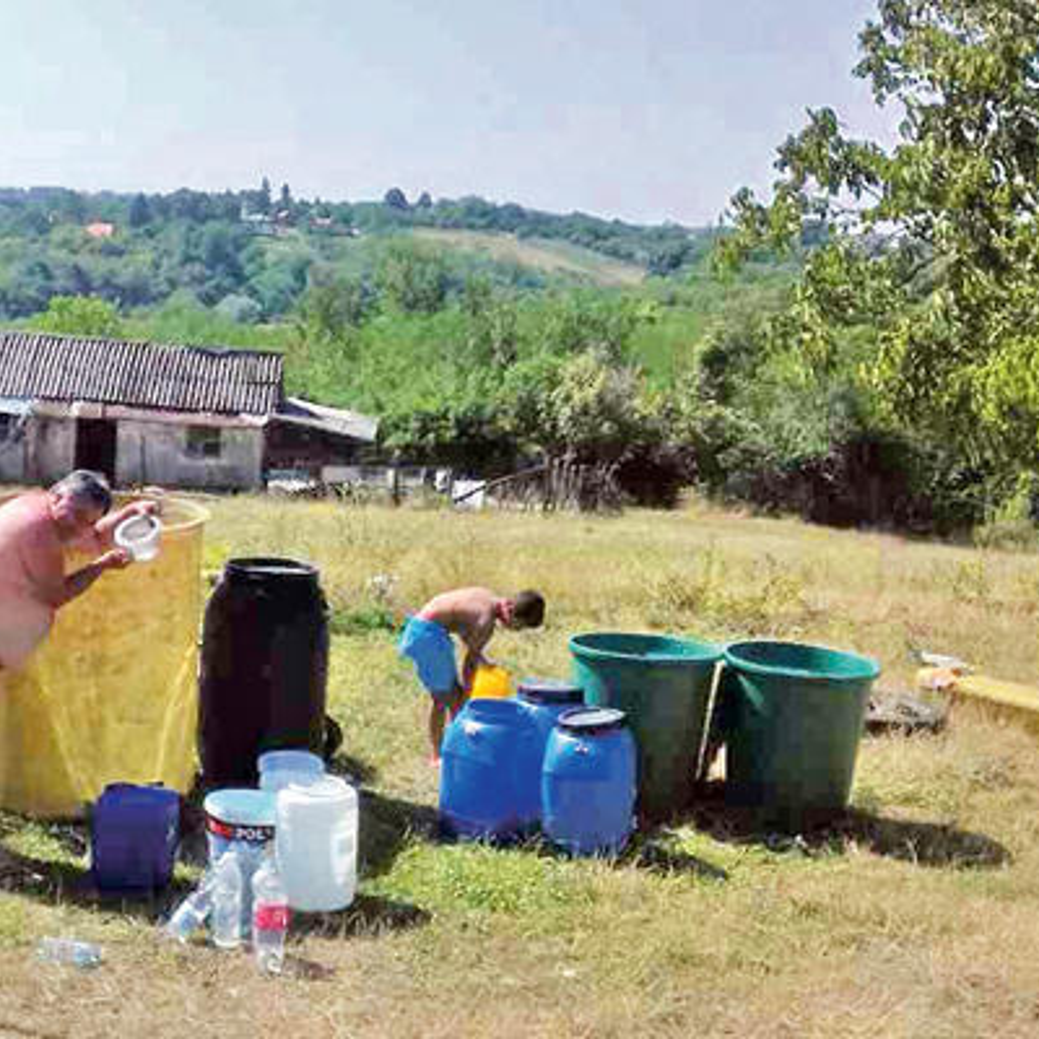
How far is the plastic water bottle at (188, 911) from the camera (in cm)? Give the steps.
Opposite edges: (212, 875), (167, 933)
Real size ≈ 28.0 cm
Size in pixels = sqrt((212 - 167)^2 + (933 - 875)^2) = 73 px
Focal length ≈ 1540 px
Depth = focal length * real size / size in pixels = 1540 * 28.0 / 73 = 590.7 cm
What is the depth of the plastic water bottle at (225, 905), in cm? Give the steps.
Opposite edges: (227, 851), (227, 949)
Real size ≈ 36.7 cm
Size in pixels = 949 - 851 = 98 px
Depth = focal length * real size / size in pixels = 1540 * 36.7 / 98 = 576.7 cm
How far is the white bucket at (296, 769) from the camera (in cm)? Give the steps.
Opposite edges: (258, 773), (326, 768)
Real size ≈ 30.4 cm
Size in pixels = sqrt((326 - 258)^2 + (773 - 768)^2) = 68 px
Depth = focal length * real size / size in pixels = 1540 * 30.4 / 68 = 688.5 cm
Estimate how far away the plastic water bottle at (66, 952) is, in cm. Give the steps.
Opposite edges: (37, 947), (102, 958)
Real size ≈ 23.6 cm
Size in pixels = sqrt((102 - 37)^2 + (958 - 947)^2) = 66 px
Depth = focal length * real size / size in pixels = 1540 * 23.6 / 66 = 550.7 cm
